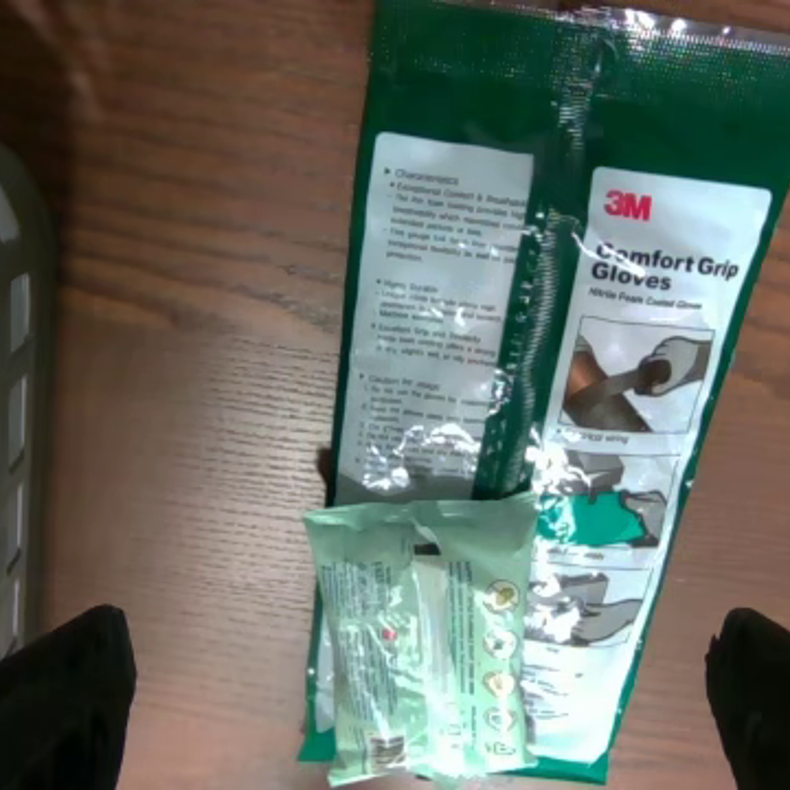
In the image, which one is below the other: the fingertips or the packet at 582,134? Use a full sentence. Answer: The fingertips appear below the packet at 582,134 in the image.
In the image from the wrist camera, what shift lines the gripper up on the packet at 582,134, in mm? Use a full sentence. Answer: To aim the arm at the packet at 582,134, jog it 53 mm to the right and 47 mm up.
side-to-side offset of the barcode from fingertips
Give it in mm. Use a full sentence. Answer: To line the gripper up with the barcode, it needs to move 12 mm to the left.
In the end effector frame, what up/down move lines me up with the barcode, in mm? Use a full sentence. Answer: To bring the jaws onto the barcode vertically in the wrist view, the gripper should travel 174 mm down.
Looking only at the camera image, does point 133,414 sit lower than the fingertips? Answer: No.
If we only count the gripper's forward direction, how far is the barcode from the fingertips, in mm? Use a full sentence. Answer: Only counting the approach direction, the barcode is forward of the fingertip plane by 118 mm.
